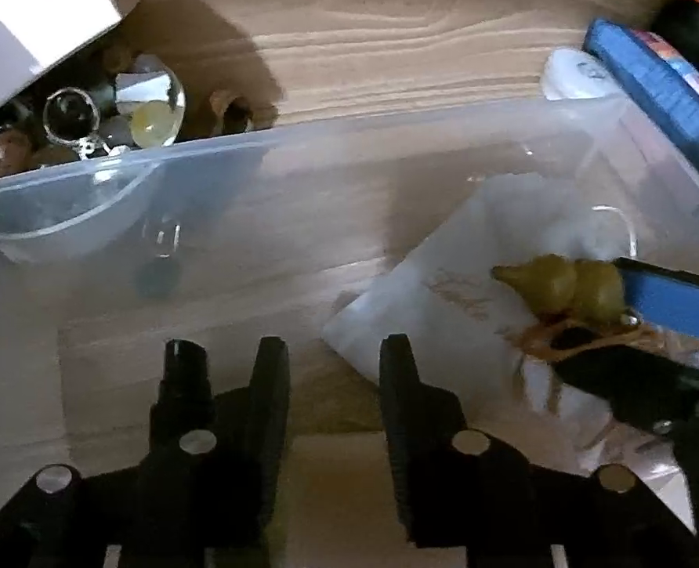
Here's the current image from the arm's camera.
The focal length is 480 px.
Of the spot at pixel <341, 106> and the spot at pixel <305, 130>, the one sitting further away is the spot at pixel <341, 106>.
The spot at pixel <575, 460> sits 11.8 centimetres from the camera.
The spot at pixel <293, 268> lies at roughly 19.5 centimetres from the camera.
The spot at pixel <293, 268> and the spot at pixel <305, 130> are 7.1 centimetres apart.
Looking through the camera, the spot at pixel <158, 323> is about 17.4 centimetres away.
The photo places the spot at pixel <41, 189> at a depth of 11.4 centimetres.
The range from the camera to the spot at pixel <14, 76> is 11.3 centimetres.
